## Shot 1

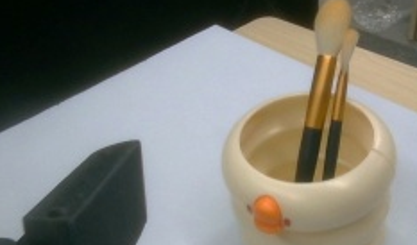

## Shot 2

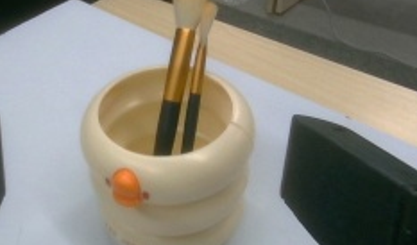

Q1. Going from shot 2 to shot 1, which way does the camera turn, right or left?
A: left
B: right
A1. A

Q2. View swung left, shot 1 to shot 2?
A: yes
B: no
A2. B

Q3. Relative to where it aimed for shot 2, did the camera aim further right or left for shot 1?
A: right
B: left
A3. B

